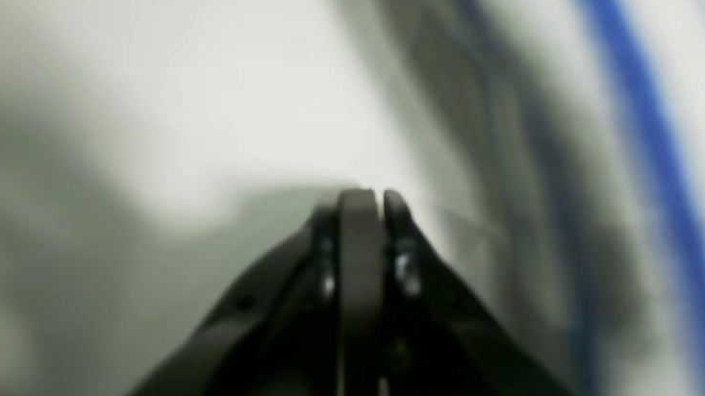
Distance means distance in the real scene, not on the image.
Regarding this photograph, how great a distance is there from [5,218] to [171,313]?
51 millimetres

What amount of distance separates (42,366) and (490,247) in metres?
0.121

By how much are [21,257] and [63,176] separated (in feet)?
0.083

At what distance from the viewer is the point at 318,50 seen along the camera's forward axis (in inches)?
4.89

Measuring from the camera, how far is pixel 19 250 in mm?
135

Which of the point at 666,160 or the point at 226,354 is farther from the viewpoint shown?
the point at 666,160

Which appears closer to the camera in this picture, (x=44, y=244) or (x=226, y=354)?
(x=226, y=354)

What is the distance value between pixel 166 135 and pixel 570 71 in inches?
3.55

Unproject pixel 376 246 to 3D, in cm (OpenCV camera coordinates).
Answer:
(0.4, 0.9, 9.5)

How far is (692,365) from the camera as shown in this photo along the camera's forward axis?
10.2cm

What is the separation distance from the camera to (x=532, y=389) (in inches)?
2.58

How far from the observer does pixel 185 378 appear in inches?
2.64

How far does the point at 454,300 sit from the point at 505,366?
0.055ft

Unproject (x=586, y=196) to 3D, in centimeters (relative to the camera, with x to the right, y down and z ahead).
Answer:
(4.7, 0.0, 10.5)

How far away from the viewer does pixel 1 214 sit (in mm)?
135

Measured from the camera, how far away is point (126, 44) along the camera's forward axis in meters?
0.127

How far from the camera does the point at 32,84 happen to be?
0.131 m

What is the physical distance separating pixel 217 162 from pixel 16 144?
54mm

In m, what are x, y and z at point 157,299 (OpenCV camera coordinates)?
(-0.049, 0.025, 0.129)

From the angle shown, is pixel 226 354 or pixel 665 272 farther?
pixel 665 272

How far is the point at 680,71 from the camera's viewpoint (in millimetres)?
98
